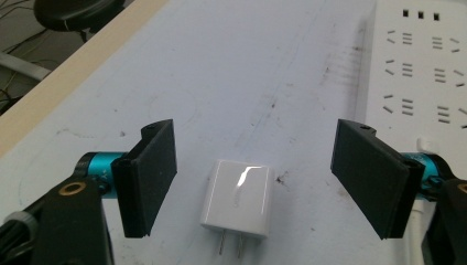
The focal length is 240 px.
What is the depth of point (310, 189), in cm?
19.4
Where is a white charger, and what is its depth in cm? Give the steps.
Pixel: (238, 198)
Endpoints: (203, 205), (269, 213)
Size in the image = √((269 − 203)² + (213 − 205)²) = 66 px
Real size ≈ 4.6 cm
Depth = focal length × real size ÷ size in the image = 240 × 4.6 ÷ 66 = 16.7 cm
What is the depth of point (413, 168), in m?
0.068
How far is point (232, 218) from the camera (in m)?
0.160
